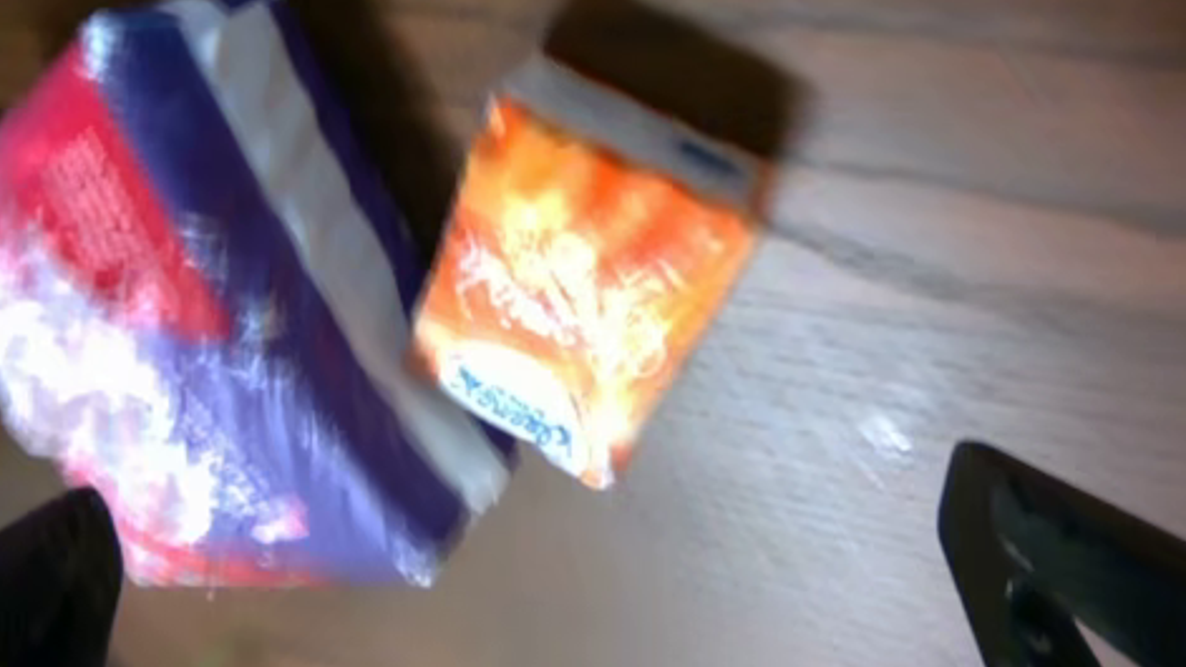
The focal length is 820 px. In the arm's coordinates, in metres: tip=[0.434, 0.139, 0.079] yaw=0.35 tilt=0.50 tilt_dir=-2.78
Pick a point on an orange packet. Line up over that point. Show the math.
Orange packet: pixel (603, 230)
Spot straight below the gripper: (655, 328)
Gap right in the picture ≈ -0.010 m
Gap up in the picture ≈ 0.015 m
Picture right, in the arm's axes = (cos(yaw), sin(yaw)) = (cos(0.35), sin(0.35)) = (0.939, 0.343)
Picture up, in the arm's axes = (-sin(yaw), cos(yaw)) = (-0.343, 0.939)
Move = gap right × picture right + gap up × picture up = -0.010 × (0.939, 0.343) + 0.015 × (-0.343, 0.939) = (-0.015, 0.011) m
Target = tip + move = (0.434, 0.139) + (-0.015, 0.011) = (0.419, 0.150) m
Length of the move = √((-0.015)² + 0.011²) = 0.019 m
Lined up before the move (within 0.02 m)? 0.019 < 0.02, so yes
